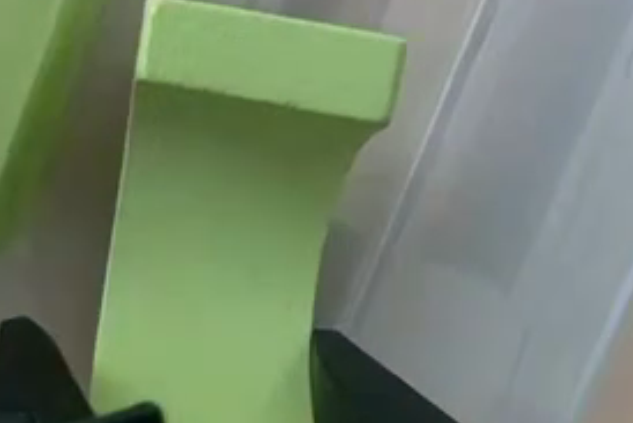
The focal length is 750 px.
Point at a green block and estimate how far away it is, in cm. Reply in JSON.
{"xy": [266, 88], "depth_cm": 8.8}
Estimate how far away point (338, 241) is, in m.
0.13
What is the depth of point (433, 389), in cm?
13.7
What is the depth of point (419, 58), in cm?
12.9
